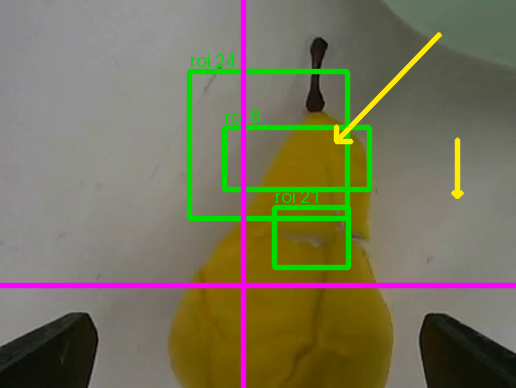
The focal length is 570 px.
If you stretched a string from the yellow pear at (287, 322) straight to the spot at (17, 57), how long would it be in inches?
4.5
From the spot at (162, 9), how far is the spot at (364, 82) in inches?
2.3
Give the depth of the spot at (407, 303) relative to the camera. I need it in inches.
7.2
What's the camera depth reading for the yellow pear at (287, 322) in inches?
5.0
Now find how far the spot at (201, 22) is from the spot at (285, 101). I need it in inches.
1.2
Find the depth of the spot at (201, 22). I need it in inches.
6.5
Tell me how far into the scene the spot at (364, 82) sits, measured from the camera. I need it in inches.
6.4
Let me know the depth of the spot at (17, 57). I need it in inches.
6.9
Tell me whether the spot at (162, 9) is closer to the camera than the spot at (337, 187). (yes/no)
no
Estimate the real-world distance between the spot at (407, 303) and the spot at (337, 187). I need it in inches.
2.5
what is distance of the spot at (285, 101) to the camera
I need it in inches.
6.6
